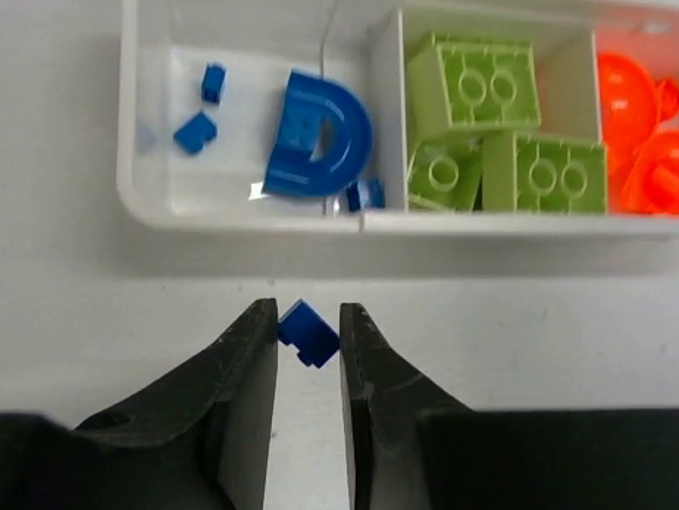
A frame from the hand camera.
<question>Which is longer, physically speaking: the blue arch seen at 319,153 or the tiny blue lego seen at 309,334?</question>
<answer>the blue arch</answer>
<question>If a person carried the tiny blue lego seen at 309,334 to the blue arch seen at 319,153, would they be moving it farther from the camera or closer to the camera?</question>
<answer>farther</answer>
<question>Tell me whether the blue arch seen at 319,153 needs to go down or up in the image to reach the tiny blue lego seen at 309,334.</question>
<answer>down</answer>
